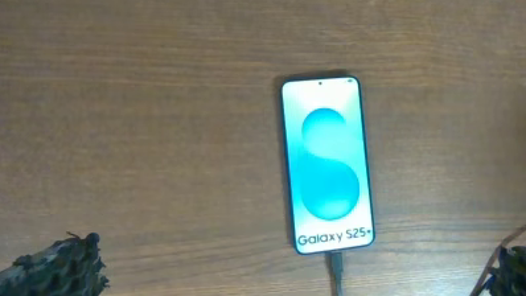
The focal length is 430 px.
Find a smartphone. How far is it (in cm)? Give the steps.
Location: (320, 101)
Endpoints: (318, 78), (335, 249)
Size in the image = √((335 - 318)² + (249 - 78)²) = 172 px
Real size ≈ 15.7 cm
Distance = focal length × real size / size in the image = 430 × 15.7 / 172 = 39.2 cm
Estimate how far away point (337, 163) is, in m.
0.396
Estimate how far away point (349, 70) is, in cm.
41.4
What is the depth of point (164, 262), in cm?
37.0
